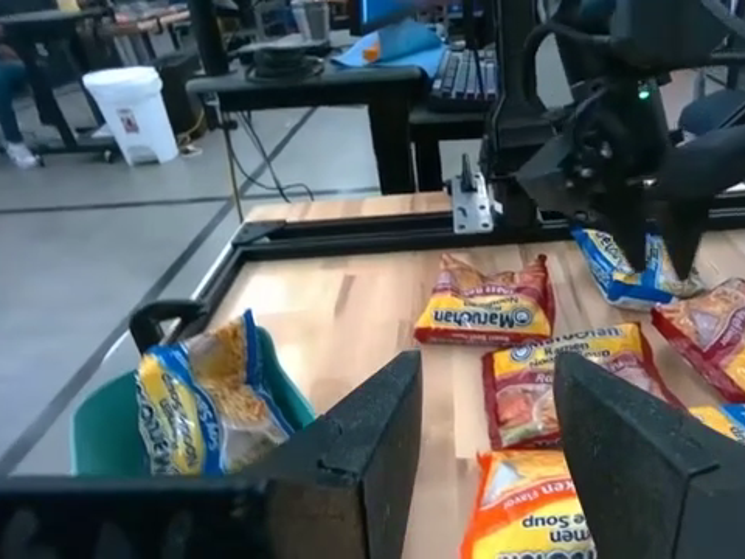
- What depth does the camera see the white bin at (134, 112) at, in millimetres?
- ~3427 millimetres.
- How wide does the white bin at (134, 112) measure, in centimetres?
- ~42.4 centimetres.
